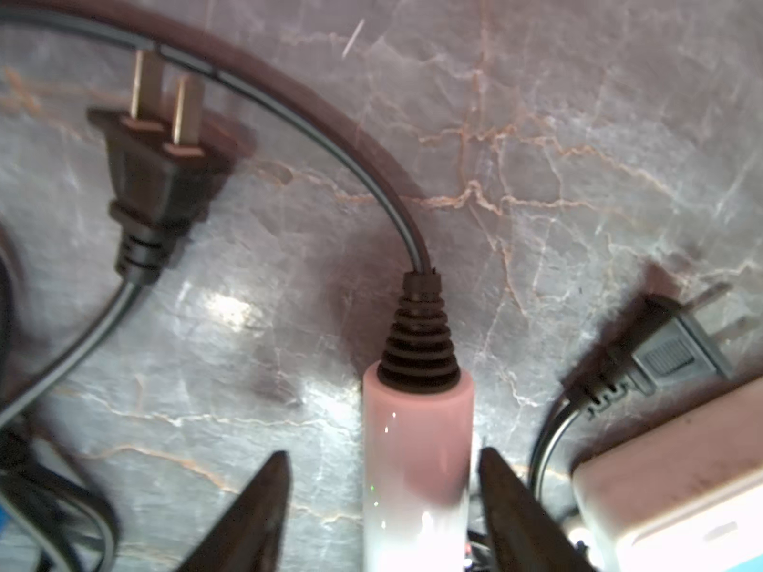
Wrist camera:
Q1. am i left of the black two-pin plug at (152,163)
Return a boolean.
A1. False

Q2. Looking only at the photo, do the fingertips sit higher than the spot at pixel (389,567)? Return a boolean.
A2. True.

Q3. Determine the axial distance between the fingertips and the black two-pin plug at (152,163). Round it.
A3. 2 centimetres.

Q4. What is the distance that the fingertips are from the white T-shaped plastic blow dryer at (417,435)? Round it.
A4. 2 centimetres.

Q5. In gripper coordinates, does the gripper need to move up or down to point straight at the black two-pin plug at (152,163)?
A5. Up.

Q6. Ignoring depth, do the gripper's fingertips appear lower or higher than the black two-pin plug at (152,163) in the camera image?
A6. Lower.

